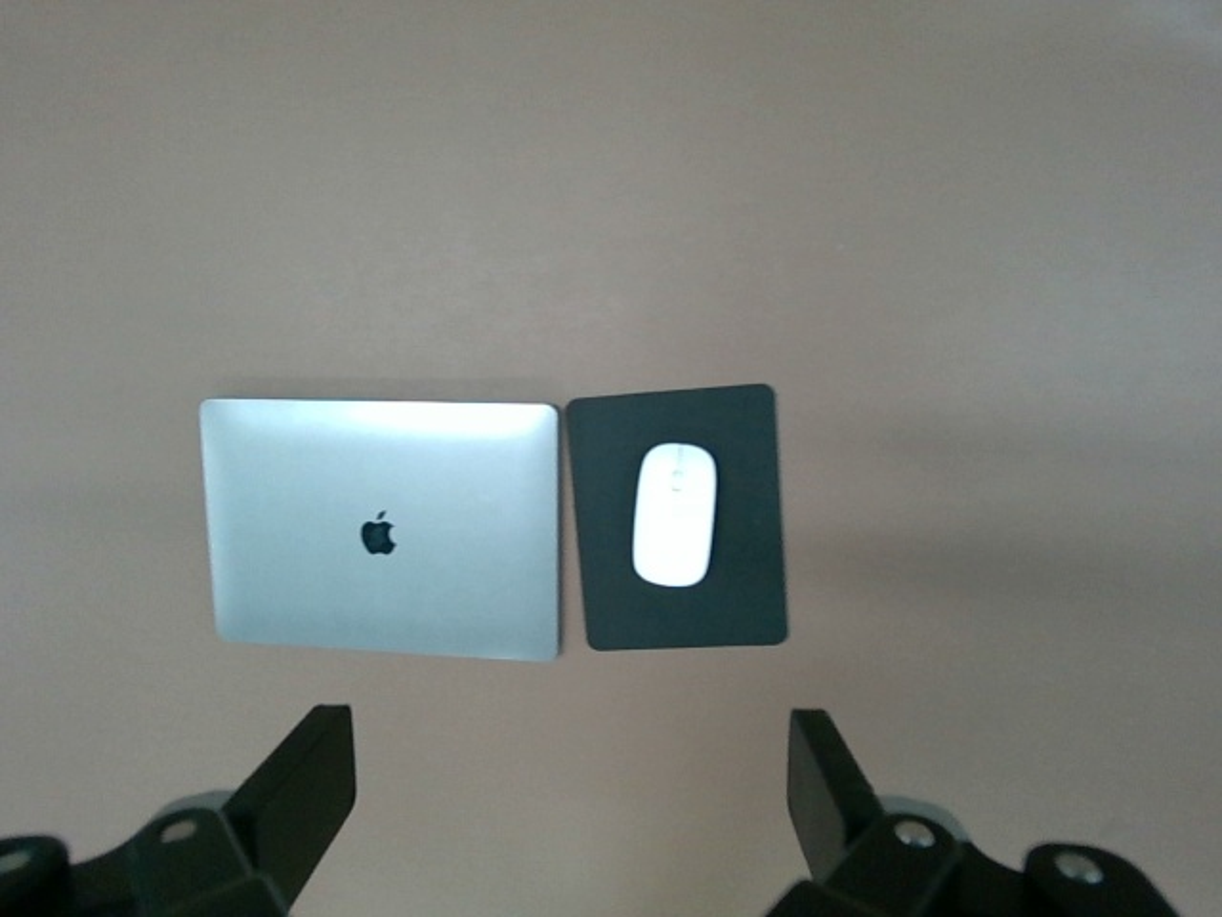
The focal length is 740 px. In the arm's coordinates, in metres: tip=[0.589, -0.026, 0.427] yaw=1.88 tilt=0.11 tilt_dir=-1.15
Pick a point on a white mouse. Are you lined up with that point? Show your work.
White mouse: pixel (676, 486)
Spot straight below the gripper: (663, 493)
Offset right in the image ≈ 0.010 m
Offset up in the image ≈ 0.006 m
Image right, in the arm's axes = (cos(yaw), sin(yaw)) = (cos(1.88), sin(1.88)) = (-0.304, 0.953)
Image up, in the arm's axes = (-sin(yaw), cos(yaw)) = (-0.953, -0.304)
Move = offset right · image right + offset up · image up = 0.010 · (-0.304, 0.953) + 0.006 · (-0.953, -0.304) = (-0.009, 0.008) m
New position = tip + move = (0.589, -0.026) + (-0.009, 0.008) = (0.580, -0.018) m
Length of the move = √((-0.009)² + 0.008²) = 0.012 m
Lined up (within 0.02 m)? 0.012 < 0.02, so yes
